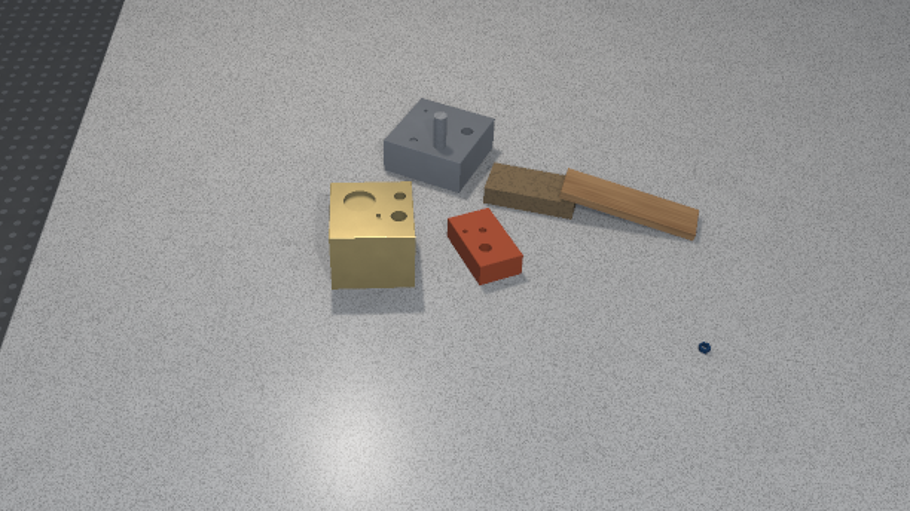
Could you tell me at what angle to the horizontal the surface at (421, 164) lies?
90°

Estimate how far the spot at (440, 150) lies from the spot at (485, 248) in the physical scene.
14 cm

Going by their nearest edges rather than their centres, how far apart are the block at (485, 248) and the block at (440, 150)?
6 cm

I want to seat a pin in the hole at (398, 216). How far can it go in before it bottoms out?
1 cm

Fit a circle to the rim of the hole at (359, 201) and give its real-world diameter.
3 cm

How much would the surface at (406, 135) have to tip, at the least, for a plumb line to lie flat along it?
88°

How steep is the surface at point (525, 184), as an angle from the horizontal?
0°

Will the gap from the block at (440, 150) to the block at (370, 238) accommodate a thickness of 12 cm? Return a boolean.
false

